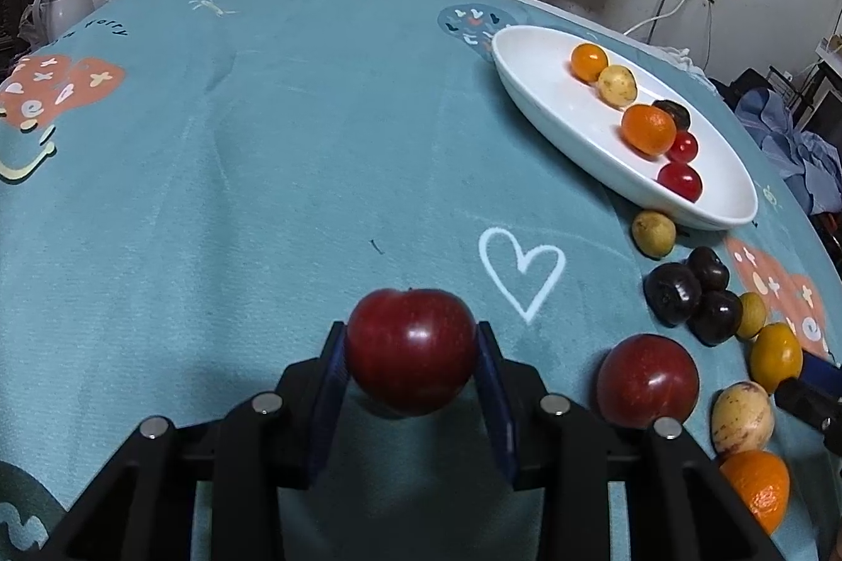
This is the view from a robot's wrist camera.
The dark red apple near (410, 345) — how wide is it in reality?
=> 3.6 cm
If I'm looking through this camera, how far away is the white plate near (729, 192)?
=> 24.3 cm
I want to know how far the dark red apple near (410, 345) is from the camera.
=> 9.4 cm
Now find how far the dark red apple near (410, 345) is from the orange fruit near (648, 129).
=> 24.9 cm
